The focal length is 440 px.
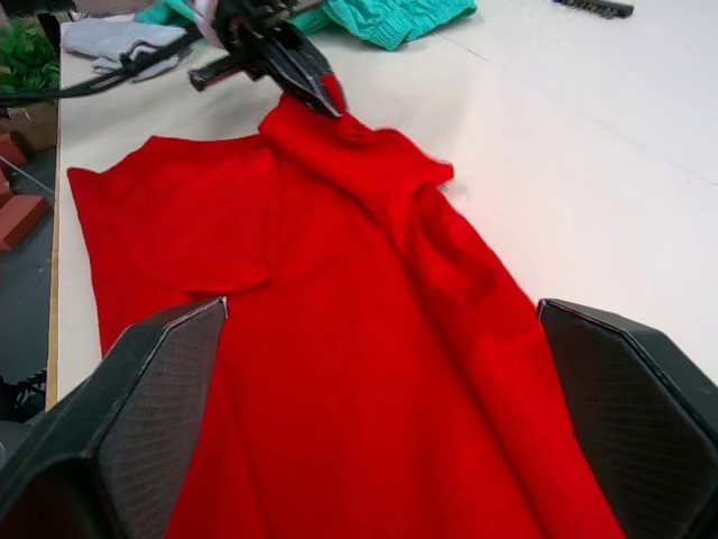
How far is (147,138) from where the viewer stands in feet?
1.16

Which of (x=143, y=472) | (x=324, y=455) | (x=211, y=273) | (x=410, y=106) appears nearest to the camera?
(x=143, y=472)

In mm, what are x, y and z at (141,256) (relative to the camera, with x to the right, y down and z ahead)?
(-126, -6, 254)

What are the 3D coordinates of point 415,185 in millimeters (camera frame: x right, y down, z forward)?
(35, -51, 278)

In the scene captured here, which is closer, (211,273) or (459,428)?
(459,428)

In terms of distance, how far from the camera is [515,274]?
0.23 meters

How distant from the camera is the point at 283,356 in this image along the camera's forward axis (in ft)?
0.67

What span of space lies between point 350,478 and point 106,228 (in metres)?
0.21

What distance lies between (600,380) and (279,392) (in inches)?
5.61

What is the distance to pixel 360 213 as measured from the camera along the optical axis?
0.879 feet

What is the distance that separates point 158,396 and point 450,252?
19.1 cm

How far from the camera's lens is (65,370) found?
0.20 metres

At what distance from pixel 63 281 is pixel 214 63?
0.554 ft

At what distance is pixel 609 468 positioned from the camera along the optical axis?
74 mm

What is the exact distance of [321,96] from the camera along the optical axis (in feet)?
0.94

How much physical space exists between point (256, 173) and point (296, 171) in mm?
28

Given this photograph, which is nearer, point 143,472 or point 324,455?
point 143,472

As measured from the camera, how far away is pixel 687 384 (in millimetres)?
62

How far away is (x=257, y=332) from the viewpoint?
0.703ft

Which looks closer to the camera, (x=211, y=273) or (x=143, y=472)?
(x=143, y=472)

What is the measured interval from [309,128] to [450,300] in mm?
165

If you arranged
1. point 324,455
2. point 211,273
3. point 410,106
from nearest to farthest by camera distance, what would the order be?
point 324,455 → point 211,273 → point 410,106

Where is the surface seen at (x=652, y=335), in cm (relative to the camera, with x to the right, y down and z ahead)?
(4.9, 1.1, 7.2)
